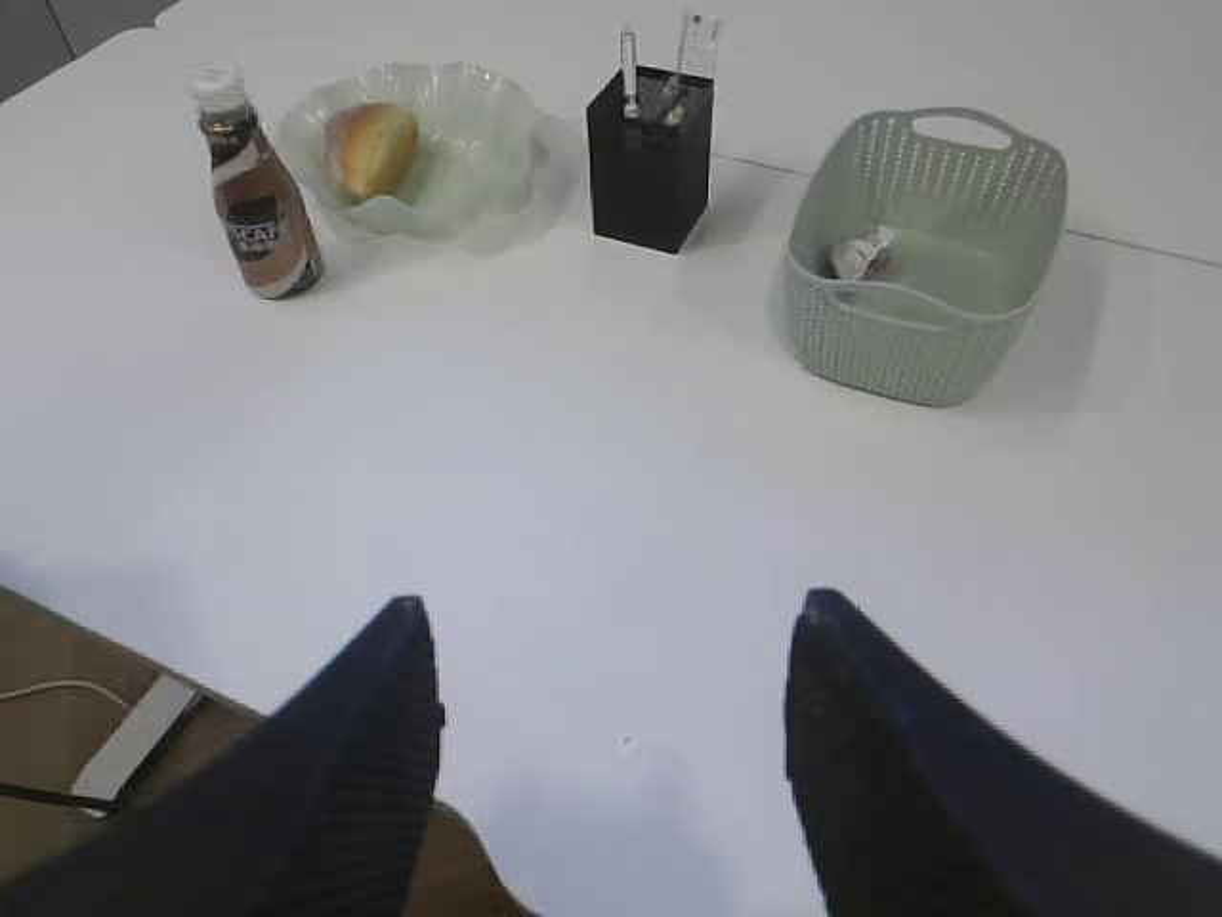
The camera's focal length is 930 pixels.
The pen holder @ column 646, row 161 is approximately 9.4 cm in width.
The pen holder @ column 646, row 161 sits 67.2 cm from the camera.
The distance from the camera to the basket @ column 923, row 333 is 54.6 cm.
